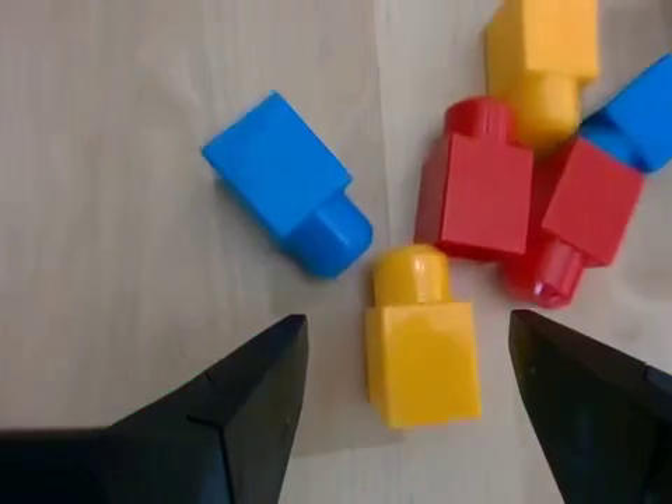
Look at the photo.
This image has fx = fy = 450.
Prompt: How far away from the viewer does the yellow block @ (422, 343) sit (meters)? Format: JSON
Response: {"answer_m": 0.142}

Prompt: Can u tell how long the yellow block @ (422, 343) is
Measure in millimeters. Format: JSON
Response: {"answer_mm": 56}

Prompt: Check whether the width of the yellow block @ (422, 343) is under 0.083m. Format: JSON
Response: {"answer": true}

